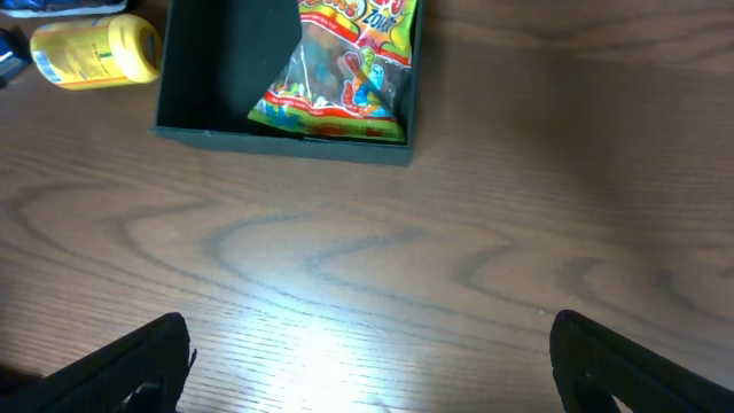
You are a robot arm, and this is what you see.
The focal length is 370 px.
Prompt: Tell me the sideways distance I'd have to cover to line up with the container at column 93, row 53. Use cm. No need to be exact. Format: JSON Use signs: + is right.
Response: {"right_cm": -23}

Prompt: how far is the container at column 93, row 53 in front of gripper along the direction its pointing
Use cm. No need to be exact. Format: JSON
Response: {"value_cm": 26}

Prompt: Approach-axis distance from fingertips to the Haribo packet, please. Use cm. No need to be exact. Format: JSON
Response: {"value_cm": 25}

Prompt: Horizontally speaking, is the Haribo packet right of the tool tip? Format: JSON
Response: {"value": false}

